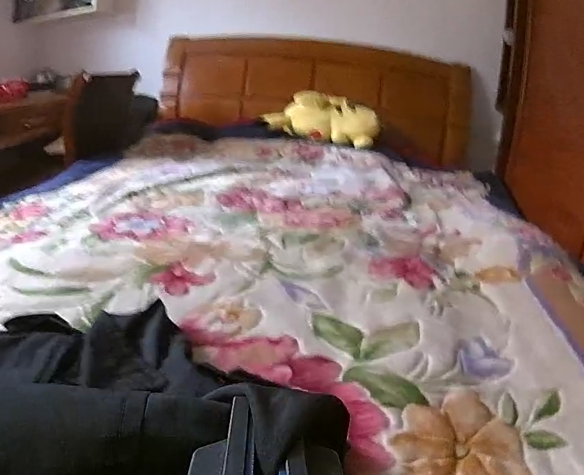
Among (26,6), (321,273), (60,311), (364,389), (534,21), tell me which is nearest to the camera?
(364,389)

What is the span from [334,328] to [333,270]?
0.181 meters

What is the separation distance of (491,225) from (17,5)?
240.4 cm

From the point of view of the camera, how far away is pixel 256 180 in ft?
4.302

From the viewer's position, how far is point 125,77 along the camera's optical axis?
1545 mm

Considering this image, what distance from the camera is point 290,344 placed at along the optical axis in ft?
1.660

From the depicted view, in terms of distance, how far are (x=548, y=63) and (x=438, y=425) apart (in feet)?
4.576

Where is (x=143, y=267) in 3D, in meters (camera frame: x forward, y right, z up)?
(0.663, -0.236, -0.044)

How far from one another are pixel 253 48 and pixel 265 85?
201 millimetres

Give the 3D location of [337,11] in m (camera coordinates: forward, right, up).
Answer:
(1.881, 0.229, 1.097)

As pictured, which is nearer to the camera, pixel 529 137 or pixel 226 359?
pixel 226 359

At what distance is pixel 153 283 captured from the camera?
2.022 feet

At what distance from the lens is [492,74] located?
74.21 inches

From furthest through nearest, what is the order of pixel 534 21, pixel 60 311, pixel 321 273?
pixel 534 21
pixel 321 273
pixel 60 311

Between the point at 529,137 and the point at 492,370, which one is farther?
the point at 529,137

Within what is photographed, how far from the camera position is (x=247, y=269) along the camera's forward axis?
0.690m

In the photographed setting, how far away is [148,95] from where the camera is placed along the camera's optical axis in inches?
81.26

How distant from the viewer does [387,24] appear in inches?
73.77

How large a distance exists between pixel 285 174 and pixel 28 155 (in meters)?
1.179

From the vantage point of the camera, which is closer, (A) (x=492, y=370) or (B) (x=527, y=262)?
(A) (x=492, y=370)

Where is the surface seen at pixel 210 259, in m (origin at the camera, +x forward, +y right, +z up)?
(0.716, -0.135, -0.036)

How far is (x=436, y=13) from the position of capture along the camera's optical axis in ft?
5.987

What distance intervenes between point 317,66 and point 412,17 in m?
0.540
